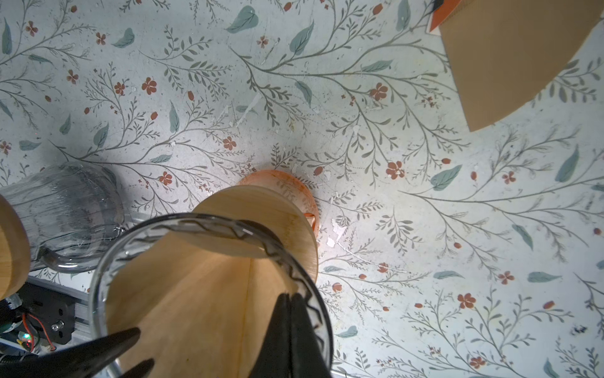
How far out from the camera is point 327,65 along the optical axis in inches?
8.31

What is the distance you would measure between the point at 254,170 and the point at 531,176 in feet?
0.92

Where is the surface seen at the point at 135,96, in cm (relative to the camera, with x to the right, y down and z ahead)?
(-17.4, -9.2, 23.7)

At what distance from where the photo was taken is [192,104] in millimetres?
232

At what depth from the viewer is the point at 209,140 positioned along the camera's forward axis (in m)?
0.24

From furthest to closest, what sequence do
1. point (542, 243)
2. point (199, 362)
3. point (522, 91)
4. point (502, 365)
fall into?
point (502, 365) → point (542, 243) → point (522, 91) → point (199, 362)

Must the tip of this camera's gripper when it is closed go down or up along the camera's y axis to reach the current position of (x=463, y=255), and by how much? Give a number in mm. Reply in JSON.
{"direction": "down", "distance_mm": 22}

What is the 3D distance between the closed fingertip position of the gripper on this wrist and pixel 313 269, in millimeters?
50

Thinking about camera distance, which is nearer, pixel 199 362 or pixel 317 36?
pixel 199 362

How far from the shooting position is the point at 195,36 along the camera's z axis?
219 millimetres

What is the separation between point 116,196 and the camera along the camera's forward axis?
9.65 inches

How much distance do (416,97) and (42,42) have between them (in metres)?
0.41

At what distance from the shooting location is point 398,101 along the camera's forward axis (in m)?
0.21

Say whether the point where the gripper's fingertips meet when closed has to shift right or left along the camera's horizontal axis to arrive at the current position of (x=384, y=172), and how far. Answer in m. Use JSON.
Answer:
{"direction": "right", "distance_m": 0.099}

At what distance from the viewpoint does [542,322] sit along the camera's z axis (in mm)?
233

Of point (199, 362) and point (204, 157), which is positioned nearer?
point (199, 362)

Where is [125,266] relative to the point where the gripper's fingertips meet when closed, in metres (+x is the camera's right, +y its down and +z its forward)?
(-0.074, -0.016, 0.001)

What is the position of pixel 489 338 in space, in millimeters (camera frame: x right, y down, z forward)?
(227, 166, 243)

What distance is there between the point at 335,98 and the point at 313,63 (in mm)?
38

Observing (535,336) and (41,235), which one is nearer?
(41,235)

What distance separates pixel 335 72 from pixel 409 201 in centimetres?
14.8

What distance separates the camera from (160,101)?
0.770 ft

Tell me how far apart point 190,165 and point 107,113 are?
111 millimetres

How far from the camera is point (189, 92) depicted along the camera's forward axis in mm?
230

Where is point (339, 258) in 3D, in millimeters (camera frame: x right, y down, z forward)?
(56, 80, 245)

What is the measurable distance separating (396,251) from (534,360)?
198mm

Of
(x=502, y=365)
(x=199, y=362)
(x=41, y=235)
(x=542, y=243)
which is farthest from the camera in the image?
(x=502, y=365)
